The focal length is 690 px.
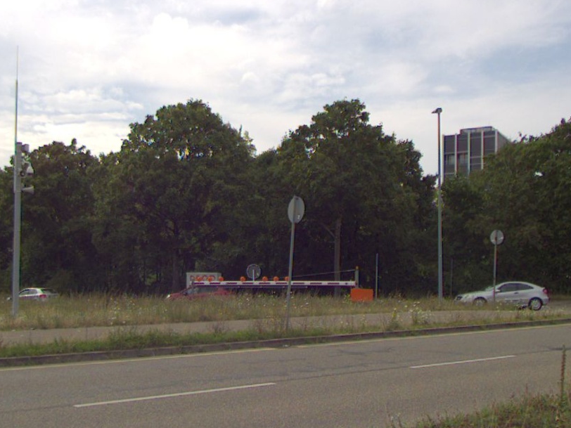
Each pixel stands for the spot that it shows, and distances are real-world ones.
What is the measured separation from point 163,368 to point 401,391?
143 inches

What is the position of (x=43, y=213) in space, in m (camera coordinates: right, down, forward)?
(-17.91, -0.12, 49.57)

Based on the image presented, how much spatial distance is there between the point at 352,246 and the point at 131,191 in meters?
16.2

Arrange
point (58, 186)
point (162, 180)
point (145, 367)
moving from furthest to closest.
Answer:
point (58, 186) > point (162, 180) > point (145, 367)

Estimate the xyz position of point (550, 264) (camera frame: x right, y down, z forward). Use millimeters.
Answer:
(16572, 3173, 46652)

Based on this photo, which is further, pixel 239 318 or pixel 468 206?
pixel 468 206

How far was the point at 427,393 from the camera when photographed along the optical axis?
8.28 m

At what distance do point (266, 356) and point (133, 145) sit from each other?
34595 mm

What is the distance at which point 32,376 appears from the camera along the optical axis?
9.23 meters

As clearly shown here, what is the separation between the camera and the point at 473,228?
153ft

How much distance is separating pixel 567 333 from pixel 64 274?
39.5m

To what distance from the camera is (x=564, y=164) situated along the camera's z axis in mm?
45858

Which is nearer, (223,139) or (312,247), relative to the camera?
(223,139)

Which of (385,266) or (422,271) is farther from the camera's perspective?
(385,266)

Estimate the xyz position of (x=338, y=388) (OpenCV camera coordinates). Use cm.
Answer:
(63, 205, 857)

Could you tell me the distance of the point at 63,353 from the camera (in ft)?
38.1

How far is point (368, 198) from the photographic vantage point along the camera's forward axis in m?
46.8

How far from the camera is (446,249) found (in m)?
47.5

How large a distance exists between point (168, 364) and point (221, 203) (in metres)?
33.2

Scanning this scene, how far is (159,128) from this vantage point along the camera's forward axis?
43.1 m

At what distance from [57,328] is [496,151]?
40.0 meters

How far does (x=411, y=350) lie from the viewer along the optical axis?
42.7 feet

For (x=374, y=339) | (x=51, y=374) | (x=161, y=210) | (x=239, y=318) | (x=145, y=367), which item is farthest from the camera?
(x=161, y=210)
